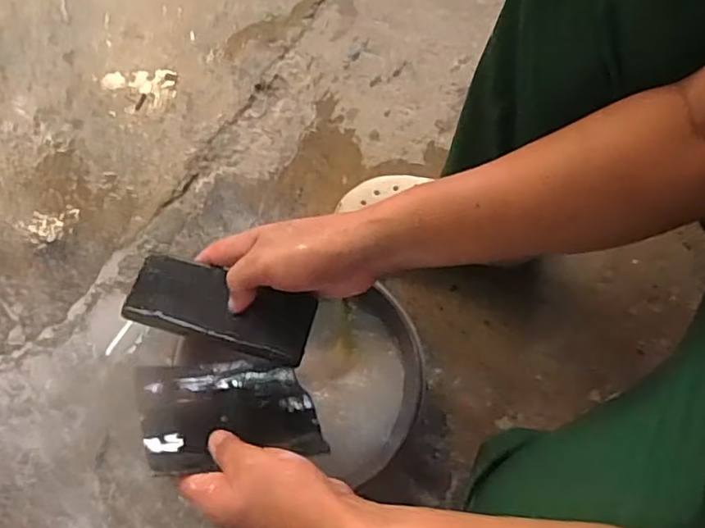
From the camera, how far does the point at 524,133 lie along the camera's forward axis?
0.52 m

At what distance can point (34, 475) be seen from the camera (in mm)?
754

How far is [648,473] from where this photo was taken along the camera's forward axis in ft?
1.54

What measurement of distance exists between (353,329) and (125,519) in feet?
1.26

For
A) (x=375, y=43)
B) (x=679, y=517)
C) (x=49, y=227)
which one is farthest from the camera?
(x=375, y=43)

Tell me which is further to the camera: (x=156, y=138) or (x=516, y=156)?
(x=156, y=138)

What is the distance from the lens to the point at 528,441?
1.799 ft

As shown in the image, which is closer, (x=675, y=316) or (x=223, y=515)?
(x=223, y=515)

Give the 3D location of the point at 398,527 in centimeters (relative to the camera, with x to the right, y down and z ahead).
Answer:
(3.1, 17.5, 40.6)

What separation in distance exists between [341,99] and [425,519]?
25.75 inches

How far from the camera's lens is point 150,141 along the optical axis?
2.874 feet

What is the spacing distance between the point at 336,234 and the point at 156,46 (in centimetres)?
64.8

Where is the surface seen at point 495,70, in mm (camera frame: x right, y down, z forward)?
(130, -176, 553)

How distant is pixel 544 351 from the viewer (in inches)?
32.57

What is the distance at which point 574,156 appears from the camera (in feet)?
1.34

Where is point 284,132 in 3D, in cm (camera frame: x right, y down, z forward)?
(-10.0, -19.3, 89.5)

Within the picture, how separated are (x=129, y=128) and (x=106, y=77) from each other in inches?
3.81

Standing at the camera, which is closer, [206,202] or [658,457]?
[658,457]

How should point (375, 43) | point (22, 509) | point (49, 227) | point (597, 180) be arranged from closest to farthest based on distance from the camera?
1. point (597, 180)
2. point (22, 509)
3. point (49, 227)
4. point (375, 43)

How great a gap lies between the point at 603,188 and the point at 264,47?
0.67 m

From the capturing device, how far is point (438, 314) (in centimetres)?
84.0

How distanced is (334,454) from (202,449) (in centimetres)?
21.0

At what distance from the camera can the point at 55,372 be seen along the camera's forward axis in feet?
2.57
